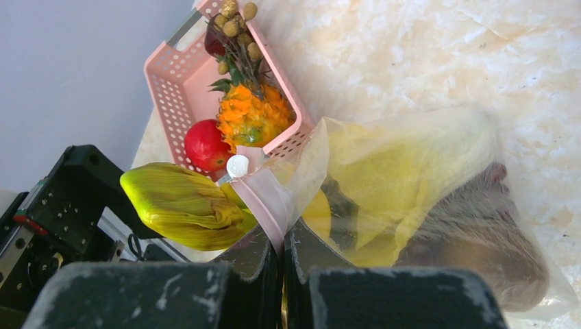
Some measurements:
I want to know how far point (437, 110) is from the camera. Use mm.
356
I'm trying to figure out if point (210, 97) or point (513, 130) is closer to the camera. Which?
point (513, 130)
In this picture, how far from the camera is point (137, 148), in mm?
695
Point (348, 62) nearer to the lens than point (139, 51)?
Yes.
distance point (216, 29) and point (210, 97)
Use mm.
140
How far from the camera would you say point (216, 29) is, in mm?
431
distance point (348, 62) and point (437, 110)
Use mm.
141
